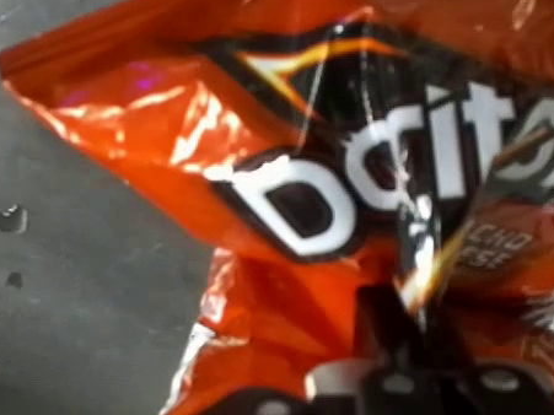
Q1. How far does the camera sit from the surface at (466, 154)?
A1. ~5.4 inches

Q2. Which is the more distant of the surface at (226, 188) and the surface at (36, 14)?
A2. the surface at (36, 14)

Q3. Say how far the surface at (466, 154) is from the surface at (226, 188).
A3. ~1.5 inches

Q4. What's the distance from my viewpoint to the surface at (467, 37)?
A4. ~5.3 inches

